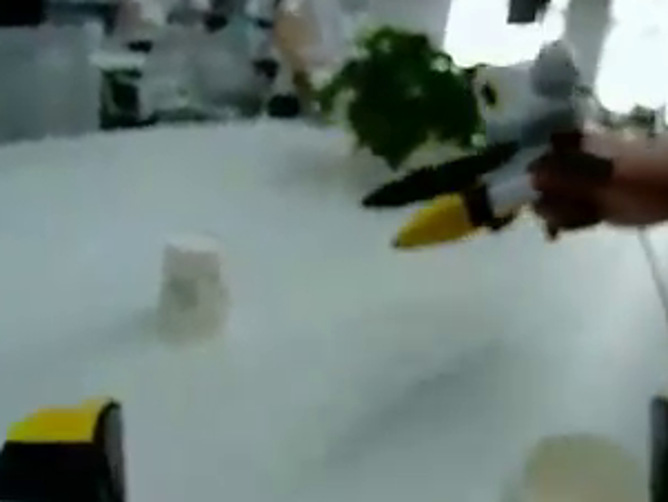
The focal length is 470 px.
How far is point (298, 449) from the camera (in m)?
0.298
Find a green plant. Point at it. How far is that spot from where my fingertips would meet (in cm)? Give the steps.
Where the fingertips would meet: pixel (367, 387), depth ≈ 12.4 cm
Green plant: pixel (407, 96), depth ≈ 79.2 cm
Forward = object depth - fingertip depth = 79.2 - 12.4 = 66.8 cm
Right of the fingertips ≈ 5.4 cm
Down from the fingertips ≈ -23.5 cm
Straight-line distance = √(forward² + right² + down²) = √(66.8² + 5.4² + (-23.5)²) = 71.0 cm
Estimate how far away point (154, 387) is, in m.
0.321
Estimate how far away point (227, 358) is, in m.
0.378
